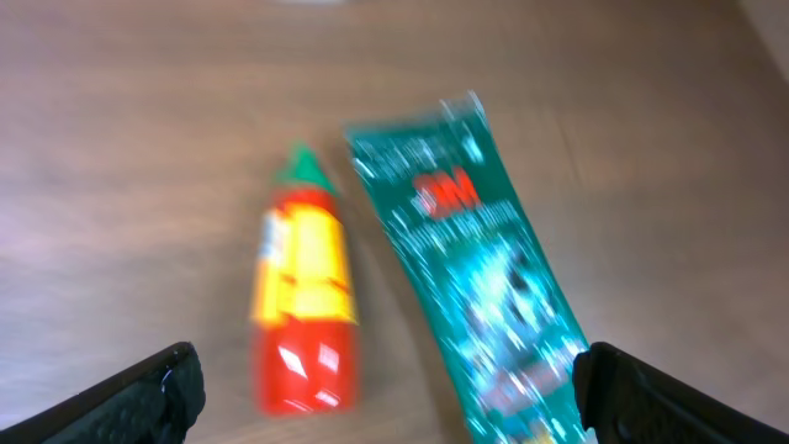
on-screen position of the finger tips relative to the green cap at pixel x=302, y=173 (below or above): below
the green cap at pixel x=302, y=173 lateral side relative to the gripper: left
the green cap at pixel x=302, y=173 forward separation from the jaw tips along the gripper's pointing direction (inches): 8
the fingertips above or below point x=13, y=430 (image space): above
